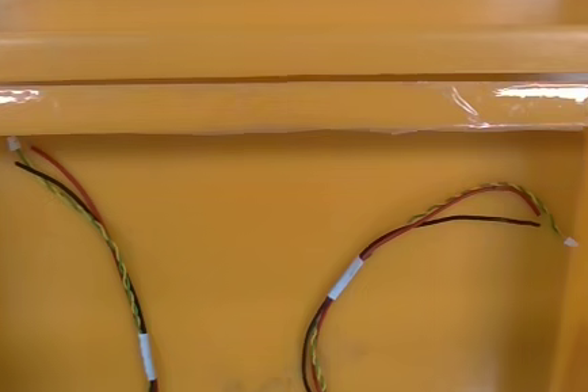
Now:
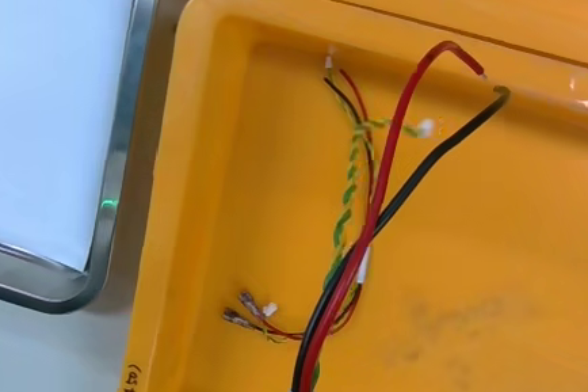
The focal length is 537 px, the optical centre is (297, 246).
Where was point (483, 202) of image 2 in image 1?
[255, 248]
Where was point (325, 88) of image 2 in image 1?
[22, 173]
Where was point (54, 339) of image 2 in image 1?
out of view
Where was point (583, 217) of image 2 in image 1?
[373, 231]
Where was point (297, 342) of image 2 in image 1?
out of view
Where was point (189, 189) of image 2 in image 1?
out of view
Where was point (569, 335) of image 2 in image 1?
[409, 361]
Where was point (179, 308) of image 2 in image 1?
out of view
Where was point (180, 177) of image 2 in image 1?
out of view
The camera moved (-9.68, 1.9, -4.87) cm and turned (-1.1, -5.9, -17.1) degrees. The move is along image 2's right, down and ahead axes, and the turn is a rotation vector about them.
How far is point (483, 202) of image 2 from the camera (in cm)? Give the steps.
Same point in image 1: (255, 248)
Lens distortion: small
Without the rotation = (255, 248) rotated by (1.1, 5.9, 17.1) degrees = (312, 234)
Disparity in x = 312 - 483 = -171 px
Pixels from centre = 312 - 297 = 15 px
Depth = (focal length * move right - pixels from centre * move ahead) / disparity = (537 * (-9.68) - 15 * (-4.87)) / (-171) = (-5198.16 - (-73.05)) / (-171) = -5125.11 / (-171) = 30.0 cm
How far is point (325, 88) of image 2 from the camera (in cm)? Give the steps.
Same point in image 1: (22, 173)
Lens distortion: small
Without the rotation = (22, 173) rotated by (1.1, 5.9, 17.1) degrees = (120, 99)
Disparity in x = 120 - 325 = -205 px
Pixels from centre = 120 - 297 = -177 px
Depth = (focal length * move right - pixels from centre * move ahead) / disparity = (537 * (-9.68) - (-177) * (-4.87)) / (-205) = (-5198.16 - 861.99) / (-205) = -6060.15 / (-205) = 29.6 cm
